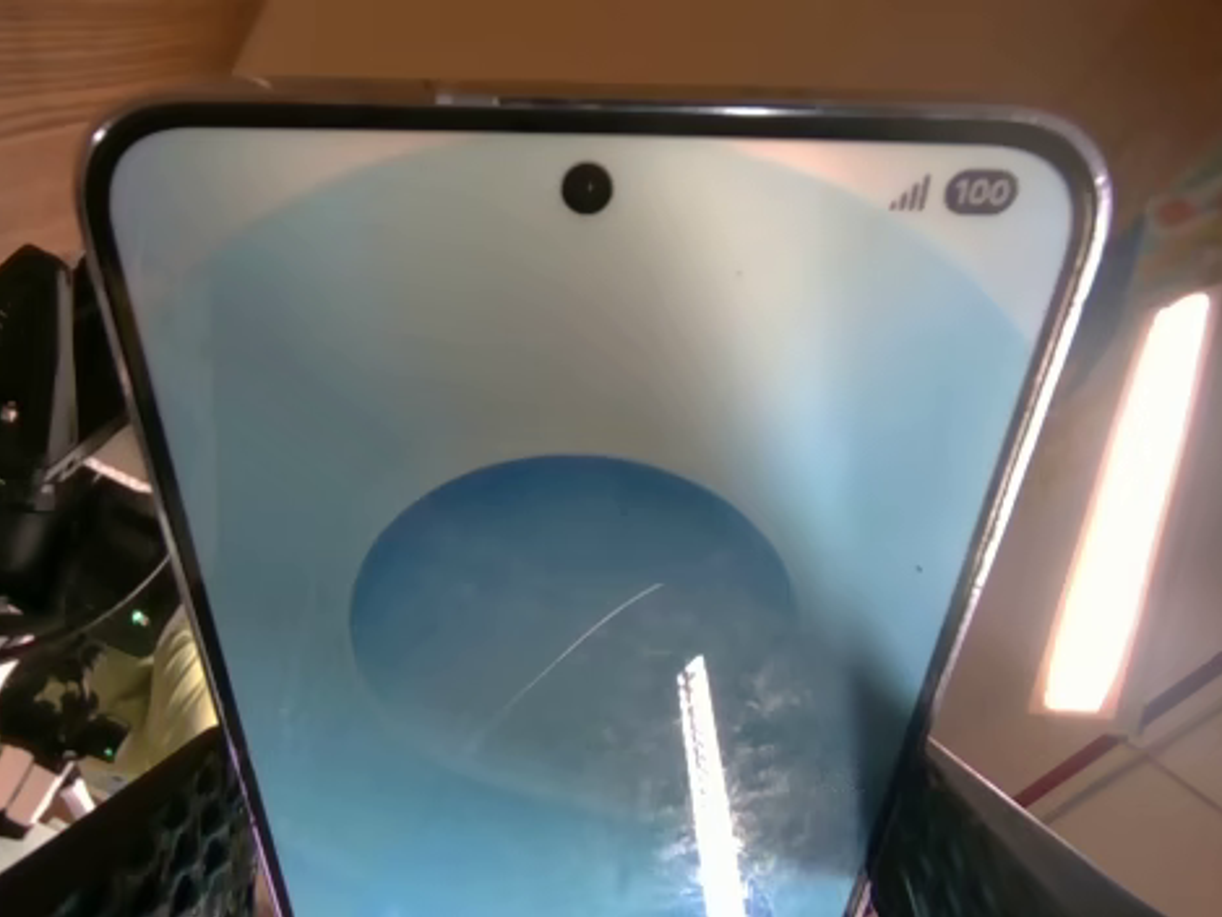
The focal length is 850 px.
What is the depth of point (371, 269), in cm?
6.4
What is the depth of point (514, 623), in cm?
7.9
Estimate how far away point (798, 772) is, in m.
0.09
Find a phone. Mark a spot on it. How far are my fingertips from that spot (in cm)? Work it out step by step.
Where the fingertips would meet: at (559, 770), depth: about 9.5 cm
Phone: at (592, 366), depth: about 6.7 cm
Ahead = object depth - fingertip depth = 6.7 - 9.5 = -2.8 cm
Right of the fingertips: about 0.3 cm
Down from the fingertips: about -4.2 cm
Total distance = sqrt(ahead^2 + right^2 + down^2) = sqrt((-2.8)^2 + 0.3^2 + (-4.2)^2) = 5.1 cm
